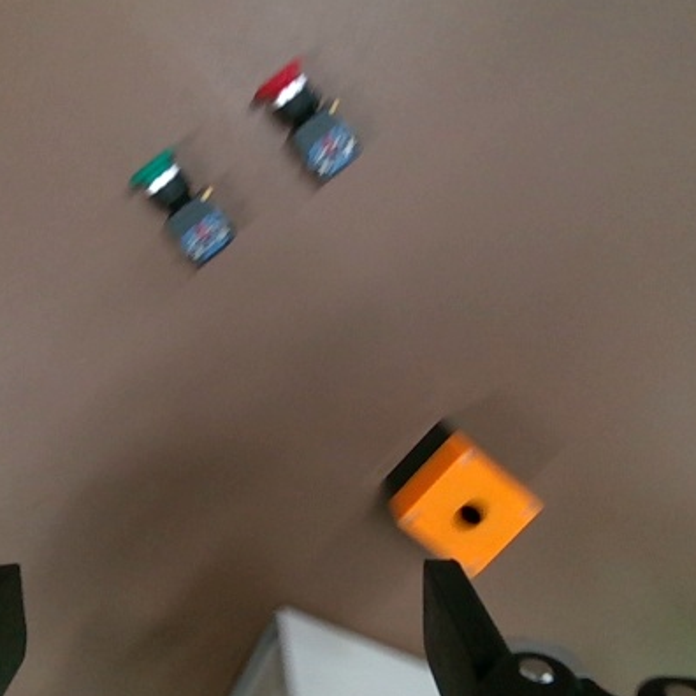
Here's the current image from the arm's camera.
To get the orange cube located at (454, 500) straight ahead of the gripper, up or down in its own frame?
down

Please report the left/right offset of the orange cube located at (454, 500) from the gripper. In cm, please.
right: 14.8

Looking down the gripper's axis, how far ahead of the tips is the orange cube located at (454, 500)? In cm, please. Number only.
31.8

